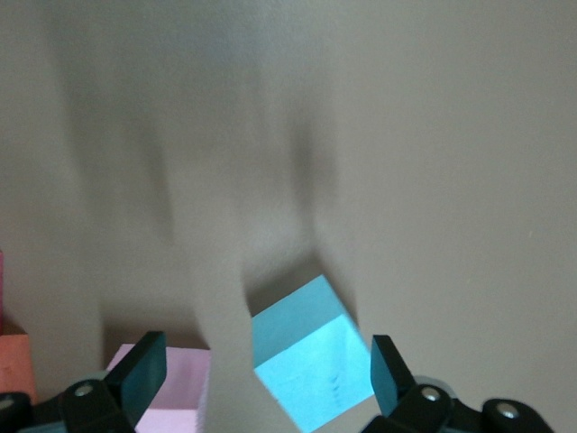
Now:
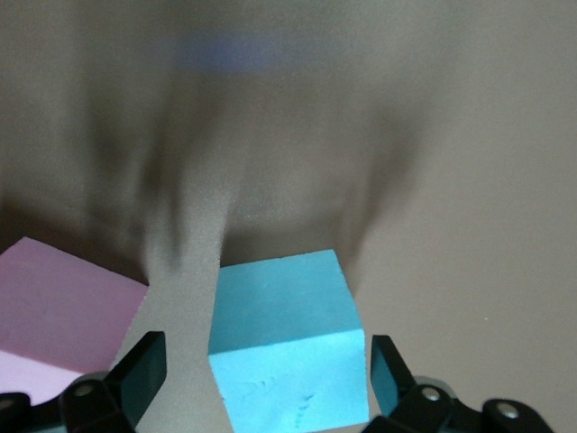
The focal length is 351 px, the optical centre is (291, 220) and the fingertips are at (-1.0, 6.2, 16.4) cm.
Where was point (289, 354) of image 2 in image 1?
[305, 349]
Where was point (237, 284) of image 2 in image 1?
[265, 322]
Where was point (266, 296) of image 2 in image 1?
[284, 320]
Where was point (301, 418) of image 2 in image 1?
[338, 397]
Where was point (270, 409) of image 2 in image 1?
[313, 397]
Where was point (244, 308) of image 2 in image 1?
[271, 333]
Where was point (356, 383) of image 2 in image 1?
[362, 356]
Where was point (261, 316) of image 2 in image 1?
[282, 333]
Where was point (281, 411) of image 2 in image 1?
[321, 397]
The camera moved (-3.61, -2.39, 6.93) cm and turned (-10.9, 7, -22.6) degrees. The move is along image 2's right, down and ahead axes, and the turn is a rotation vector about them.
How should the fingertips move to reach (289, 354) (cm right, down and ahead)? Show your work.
Match in image 1: (305, 349)
Lens distortion: small
Without the rotation = (305, 349) rotated by (10.9, -7, 22.6) degrees = (227, 267)
Shift in y = 267 - 354 = -87 px
Pixels from centre = 267 - 220 = 47 px
Depth = (focal length * move down - pixels from centre * move ahead) / shift = (351 * (-2.39) - 47 * 6.93) / (-87) = (-838.89 - 325.71) / (-87) = -1164.6 / (-87) = 13.4 cm
Right of the camera = (x - centre x) * depth / focal length = (289 - 291) * 13.4 / 351 = -0.1 cm
Down from the camera = (y - centre y) * depth / focal length = (354 - 220) * 13.4 / 351 = 5.1 cm
Offset = (right, down, depth) - fingertips = (-0.1, 5.1, 13.4) - (-1.0, 6.2, 16.4) = (0.9, -1.1, -3.0) cm
Between the fingers? maybe
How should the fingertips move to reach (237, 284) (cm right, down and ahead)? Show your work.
Match in image 1: (265, 322)
Lens distortion: small
Without the rotation = (265, 322) rotated by (10.9, -7, 22.6) degrees = (200, 230)
Shift in y = 230 - 284 = -54 px
Pixels from centre = 230 - 220 = 10 px
Depth = (focal length * move down - pixels from centre * move ahead) / shift = (351 * (-2.39) - 10 * 6.93) / (-54) = (-838.89 - 69.3) / (-54) = -908.19 / (-54) = 16.8 cm
Right of the camera = (x - centre x) * depth / focal length = (237 - 291) * 16.8 / 351 = -2.6 cm
Down from the camera = (y - centre y) * depth / focal length = (284 - 220) * 16.8 / 351 = 3.1 cm
Offset = (right, down, depth) - fingertips = (-2.6, 3.1, 16.8) - (-1.0, 6.2, 16.4) = (-1.6, -3.1, 0.4) cm
Between the fingers? no
